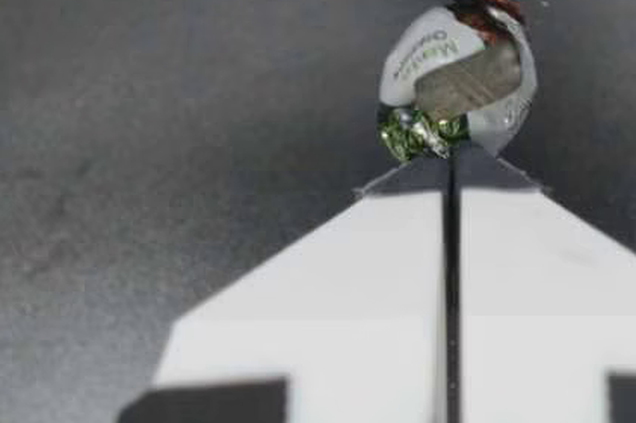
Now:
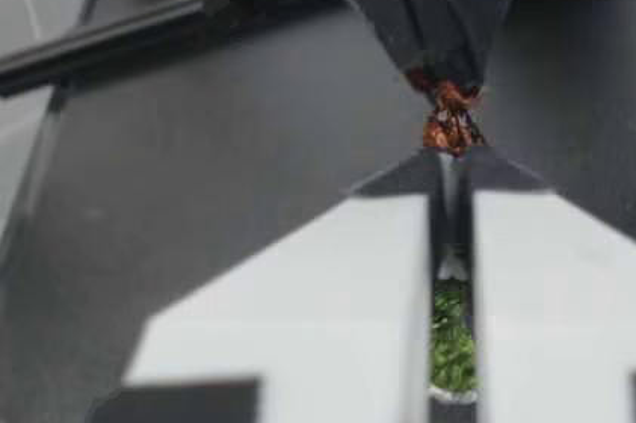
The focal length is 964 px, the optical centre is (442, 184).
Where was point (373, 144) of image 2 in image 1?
out of view
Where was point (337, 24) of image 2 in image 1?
out of view
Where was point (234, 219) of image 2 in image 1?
[121, 26]
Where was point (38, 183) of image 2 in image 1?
out of view
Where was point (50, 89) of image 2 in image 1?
out of view
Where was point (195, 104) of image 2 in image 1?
out of view
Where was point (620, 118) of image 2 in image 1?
out of view
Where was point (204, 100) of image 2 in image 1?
out of view
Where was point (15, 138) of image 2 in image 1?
out of view
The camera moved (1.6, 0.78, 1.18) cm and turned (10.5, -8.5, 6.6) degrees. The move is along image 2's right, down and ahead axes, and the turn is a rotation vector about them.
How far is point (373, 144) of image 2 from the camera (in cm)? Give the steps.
Same point in image 1: out of view, so can't triangulate
Depth by eye ≈ 49.1 cm
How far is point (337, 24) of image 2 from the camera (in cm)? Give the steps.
Same point in image 1: out of view, so can't triangulate
Depth by eye ≈ 57.0 cm
